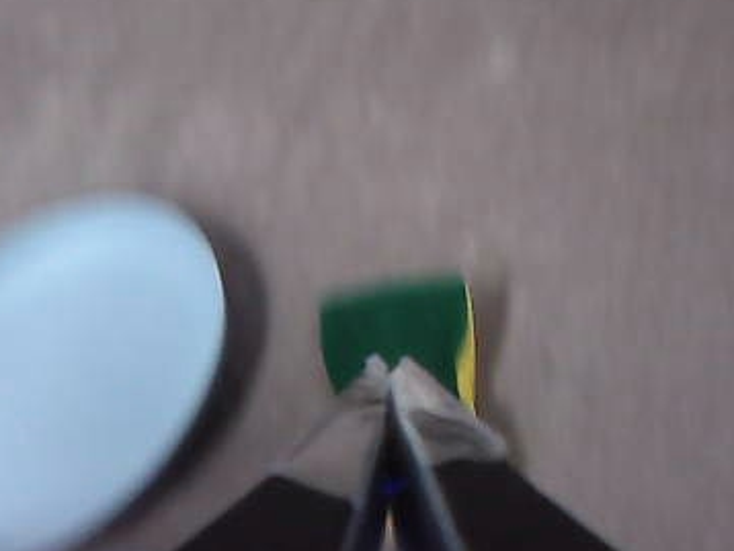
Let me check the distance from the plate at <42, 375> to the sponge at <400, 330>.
21.0cm
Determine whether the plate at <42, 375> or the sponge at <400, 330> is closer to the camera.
The sponge
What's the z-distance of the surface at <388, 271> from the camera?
45.0cm
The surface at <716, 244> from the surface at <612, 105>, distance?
9.7cm
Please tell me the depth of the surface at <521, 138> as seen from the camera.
46.5cm
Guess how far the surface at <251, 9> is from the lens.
60.5cm
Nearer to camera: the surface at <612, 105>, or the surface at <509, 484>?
The surface at <509, 484>
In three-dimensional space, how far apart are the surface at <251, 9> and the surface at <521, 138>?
23.5cm
